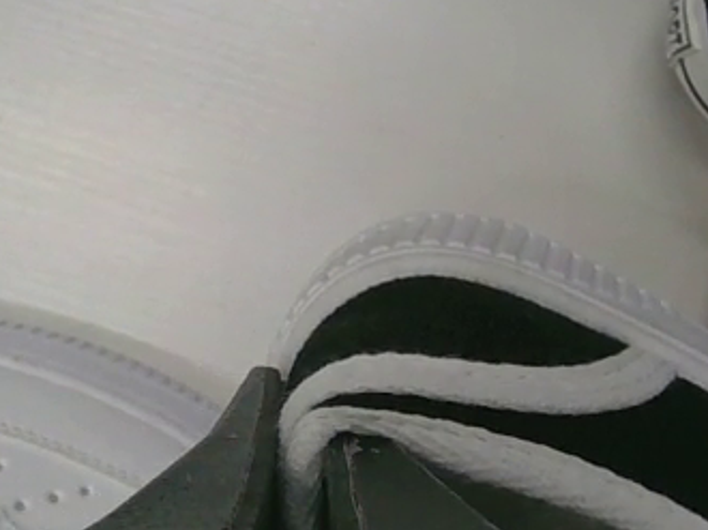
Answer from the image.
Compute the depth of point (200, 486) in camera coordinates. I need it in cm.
Its depth is about 9.1 centimeters.
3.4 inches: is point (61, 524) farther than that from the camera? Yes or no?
Yes.
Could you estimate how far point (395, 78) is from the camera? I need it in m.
Approximately 0.242 meters.
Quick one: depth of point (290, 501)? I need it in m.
It's 0.107 meters away.
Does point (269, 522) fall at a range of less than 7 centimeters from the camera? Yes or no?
No.
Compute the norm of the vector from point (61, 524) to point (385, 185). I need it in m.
Roughly 0.124 meters in a straight line.
